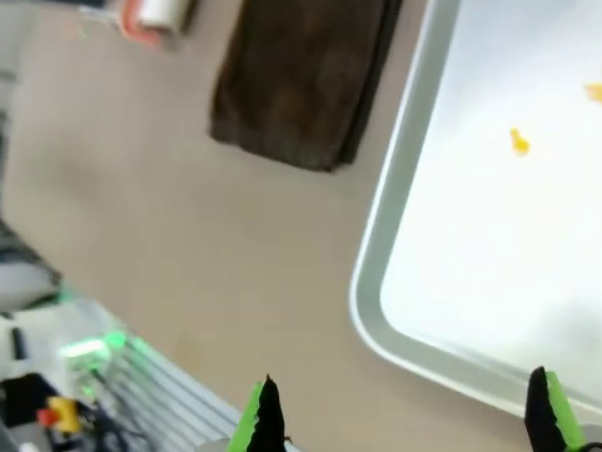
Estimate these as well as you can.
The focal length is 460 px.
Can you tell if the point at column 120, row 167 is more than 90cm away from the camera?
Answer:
no
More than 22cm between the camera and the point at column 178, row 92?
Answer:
yes
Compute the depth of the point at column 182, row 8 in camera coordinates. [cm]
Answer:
45cm
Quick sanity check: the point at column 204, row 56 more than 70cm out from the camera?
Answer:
no
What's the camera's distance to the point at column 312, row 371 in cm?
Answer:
39cm
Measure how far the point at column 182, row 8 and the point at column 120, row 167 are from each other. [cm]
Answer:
21cm
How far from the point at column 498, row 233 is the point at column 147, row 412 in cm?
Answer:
64cm
